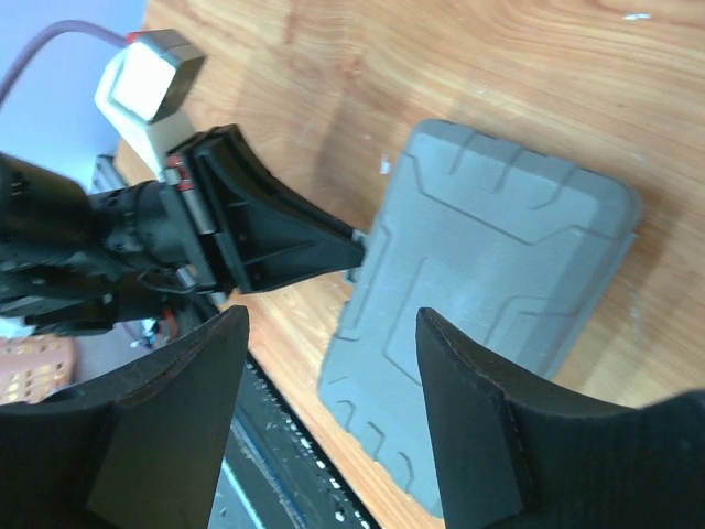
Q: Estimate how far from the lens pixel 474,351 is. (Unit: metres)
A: 0.103 m
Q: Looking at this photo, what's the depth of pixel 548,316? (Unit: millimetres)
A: 187 mm
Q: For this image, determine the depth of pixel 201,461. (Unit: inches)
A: 4.0 in
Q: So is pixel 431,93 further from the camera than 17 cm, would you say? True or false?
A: true
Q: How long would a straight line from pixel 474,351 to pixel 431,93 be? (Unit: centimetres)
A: 22.1 cm
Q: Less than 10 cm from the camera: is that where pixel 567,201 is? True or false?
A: false
